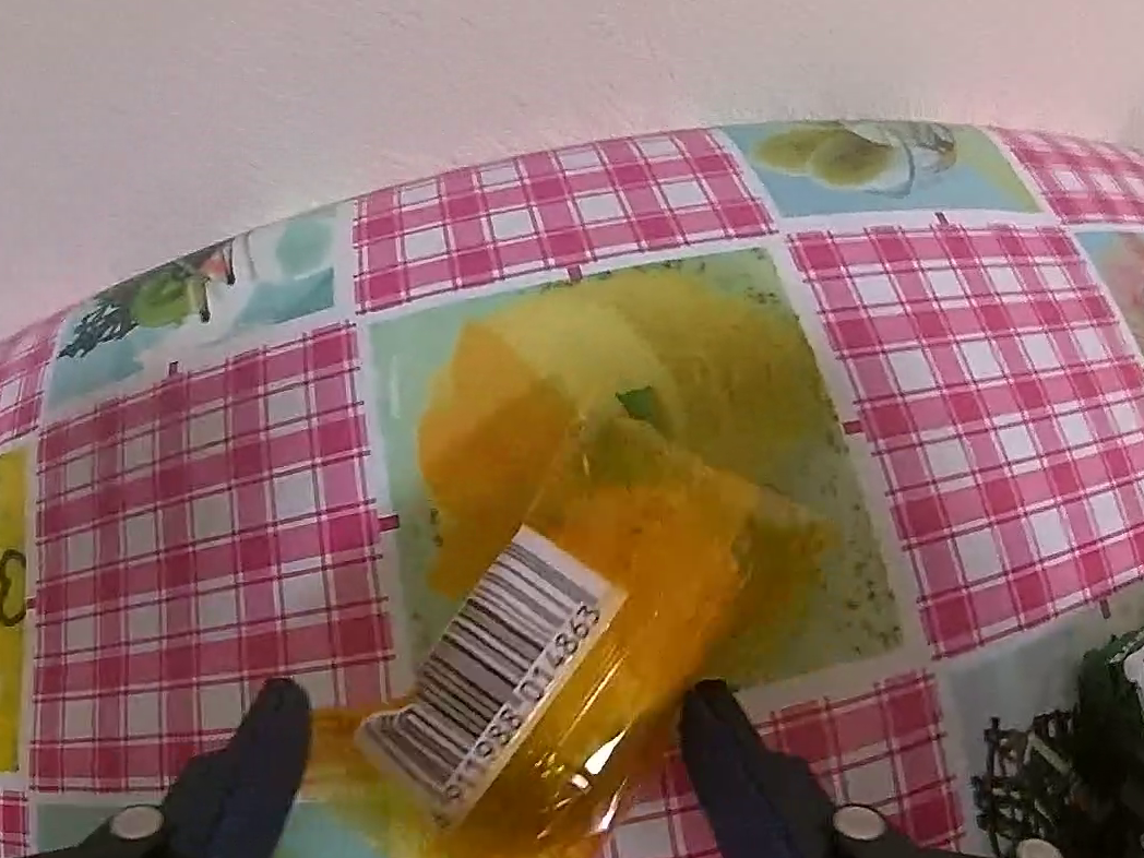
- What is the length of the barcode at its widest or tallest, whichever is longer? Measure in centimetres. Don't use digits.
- Five centimetres
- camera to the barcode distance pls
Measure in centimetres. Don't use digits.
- Eleven centimetres
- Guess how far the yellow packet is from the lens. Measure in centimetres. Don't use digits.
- Ten centimetres
